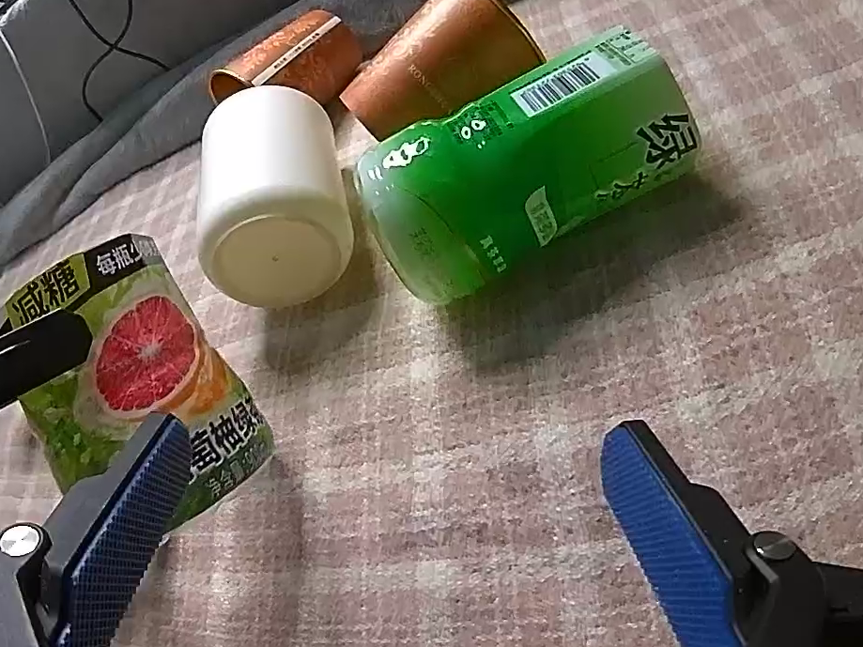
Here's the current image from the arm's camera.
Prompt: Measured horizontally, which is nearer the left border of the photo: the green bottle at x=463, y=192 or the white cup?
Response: The white cup

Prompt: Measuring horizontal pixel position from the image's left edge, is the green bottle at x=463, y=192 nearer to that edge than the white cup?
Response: No

